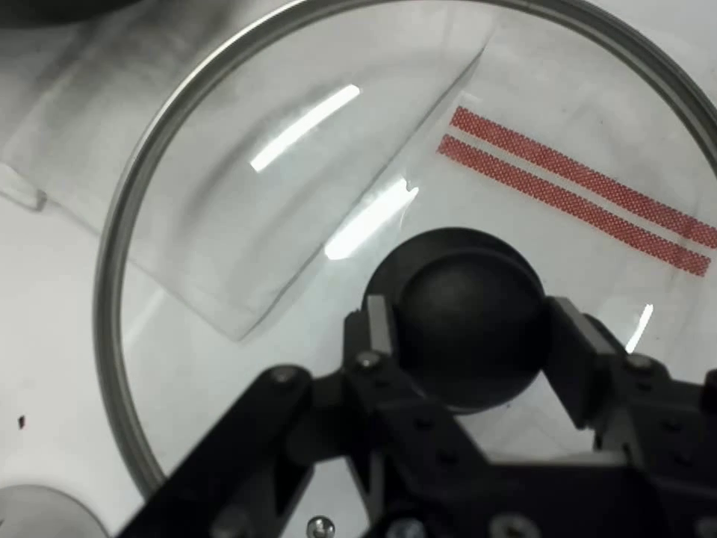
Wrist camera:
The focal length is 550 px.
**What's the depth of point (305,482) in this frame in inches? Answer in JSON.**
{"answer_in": 4.7}

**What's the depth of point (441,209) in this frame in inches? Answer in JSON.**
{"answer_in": 10.6}

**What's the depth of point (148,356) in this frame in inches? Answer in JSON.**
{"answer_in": 10.8}

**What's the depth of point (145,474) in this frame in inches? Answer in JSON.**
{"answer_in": 7.6}

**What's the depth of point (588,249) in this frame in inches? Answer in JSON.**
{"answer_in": 10.6}

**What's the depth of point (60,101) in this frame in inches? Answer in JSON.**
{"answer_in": 10.4}

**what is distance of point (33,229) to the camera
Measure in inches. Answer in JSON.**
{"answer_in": 10.7}

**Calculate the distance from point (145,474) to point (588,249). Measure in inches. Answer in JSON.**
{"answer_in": 8.6}

